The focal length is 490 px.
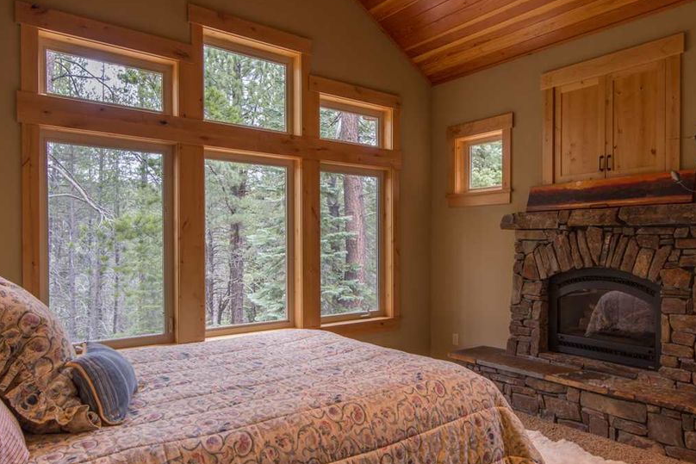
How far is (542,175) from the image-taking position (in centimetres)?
412

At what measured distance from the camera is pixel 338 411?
1662mm

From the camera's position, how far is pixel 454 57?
4637 millimetres

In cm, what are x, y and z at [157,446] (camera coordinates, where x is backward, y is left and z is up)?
(-136, 53, -60)

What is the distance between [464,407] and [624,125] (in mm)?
2766

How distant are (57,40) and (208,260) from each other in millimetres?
1707

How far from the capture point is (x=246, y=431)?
1.48 metres

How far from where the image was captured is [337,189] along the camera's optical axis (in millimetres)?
4499

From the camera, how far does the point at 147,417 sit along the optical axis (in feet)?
5.13

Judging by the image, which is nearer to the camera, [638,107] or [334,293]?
[638,107]

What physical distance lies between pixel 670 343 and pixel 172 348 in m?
3.17

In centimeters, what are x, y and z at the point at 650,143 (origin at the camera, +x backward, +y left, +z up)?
(-347, -217, 63)

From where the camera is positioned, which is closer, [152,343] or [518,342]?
[152,343]

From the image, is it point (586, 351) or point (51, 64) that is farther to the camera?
point (586, 351)

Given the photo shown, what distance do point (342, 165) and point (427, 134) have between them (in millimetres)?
1127

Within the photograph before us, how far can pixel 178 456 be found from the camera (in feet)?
4.43

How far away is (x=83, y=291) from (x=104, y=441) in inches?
84.1

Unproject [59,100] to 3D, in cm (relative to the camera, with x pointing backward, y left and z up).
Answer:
(-310, 177, 81)

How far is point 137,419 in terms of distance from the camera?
5.06ft

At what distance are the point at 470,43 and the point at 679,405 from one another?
325 centimetres

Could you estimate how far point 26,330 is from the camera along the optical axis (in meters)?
1.44
